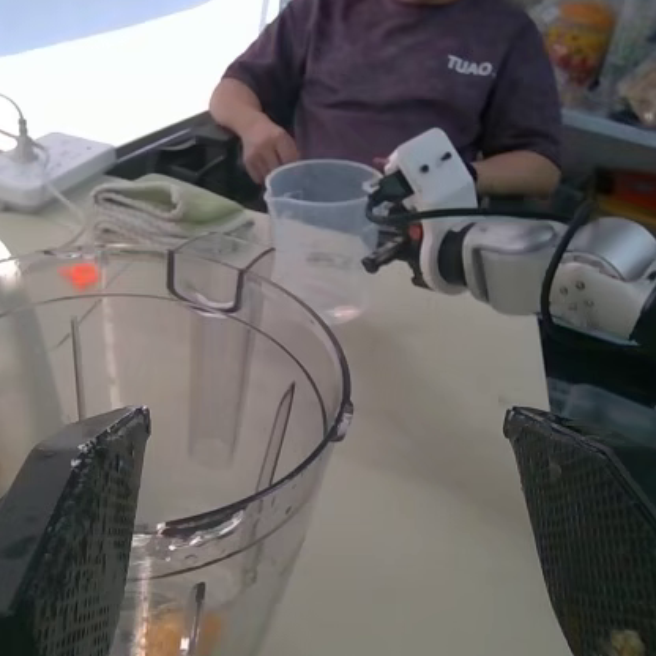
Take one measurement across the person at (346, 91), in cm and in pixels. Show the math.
True size ≈ 58.0 cm
Opposite edges: (217, 88), (559, 98)
Size in pixels = √((559 - 217)² + (98 - 88)²) = 342 px
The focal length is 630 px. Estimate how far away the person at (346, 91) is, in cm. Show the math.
Distance = focal length · true size / size in pixels = 630 · 58.0 / 342 = 106.8 cm
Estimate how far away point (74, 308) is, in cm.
23.2
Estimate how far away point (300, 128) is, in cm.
111.5
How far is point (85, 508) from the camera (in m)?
0.071
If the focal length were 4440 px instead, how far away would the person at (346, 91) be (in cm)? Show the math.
Distance = focal length · true size / size in pixels = 4440 · 58.0 / 342 = 753.0 cm
